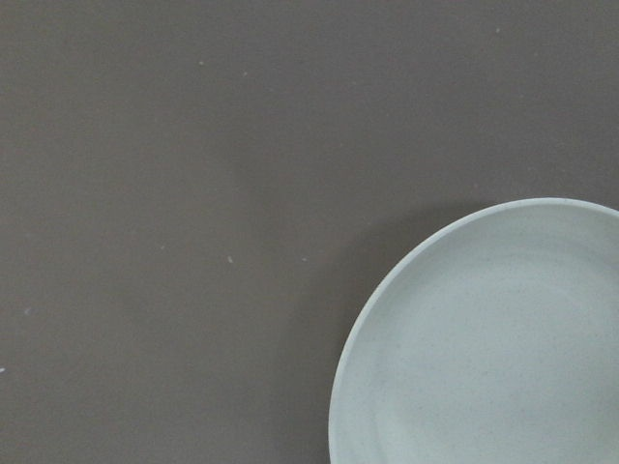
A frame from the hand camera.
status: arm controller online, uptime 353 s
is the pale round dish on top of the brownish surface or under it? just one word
on
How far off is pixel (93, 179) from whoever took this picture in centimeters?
about 20.5 cm
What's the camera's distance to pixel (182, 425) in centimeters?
about 21.5 cm
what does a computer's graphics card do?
it handles the work of drawing images and video to show on the screen.
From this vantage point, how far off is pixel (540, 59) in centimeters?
about 22.8 cm
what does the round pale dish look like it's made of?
probably plastic, maybe ceramic
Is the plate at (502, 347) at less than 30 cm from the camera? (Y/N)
Y
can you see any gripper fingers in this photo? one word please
no
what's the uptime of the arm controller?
353 s
